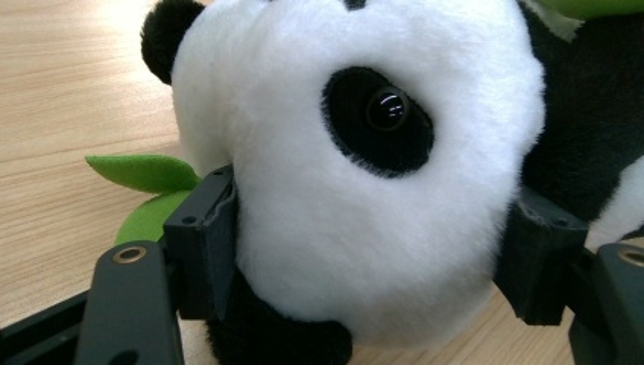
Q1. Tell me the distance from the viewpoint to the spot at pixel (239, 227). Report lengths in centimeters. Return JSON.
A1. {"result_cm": 8.6}

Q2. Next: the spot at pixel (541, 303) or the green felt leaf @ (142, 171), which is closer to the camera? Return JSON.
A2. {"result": "spot at pixel (541, 303)"}

